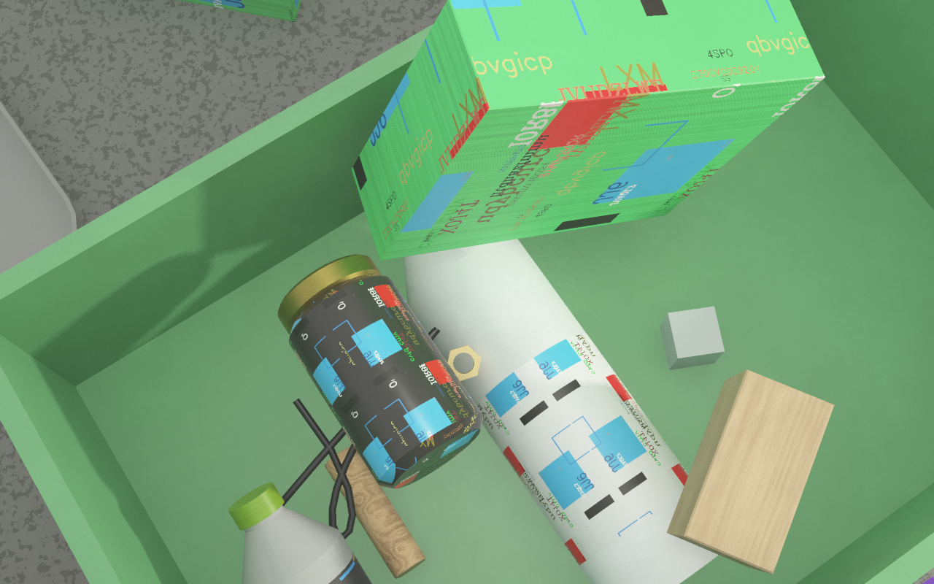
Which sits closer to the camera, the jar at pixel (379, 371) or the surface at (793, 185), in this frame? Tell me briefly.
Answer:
The jar at pixel (379, 371), I think.
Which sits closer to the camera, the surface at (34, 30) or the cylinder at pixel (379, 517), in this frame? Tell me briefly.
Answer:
The cylinder at pixel (379, 517), I think.
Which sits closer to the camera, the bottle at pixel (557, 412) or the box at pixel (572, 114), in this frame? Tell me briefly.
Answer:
The box, I think.
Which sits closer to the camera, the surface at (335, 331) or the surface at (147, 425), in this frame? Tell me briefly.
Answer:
The surface at (335, 331), I think.
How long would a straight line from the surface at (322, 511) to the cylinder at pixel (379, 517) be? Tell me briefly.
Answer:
1.8 inches or so.
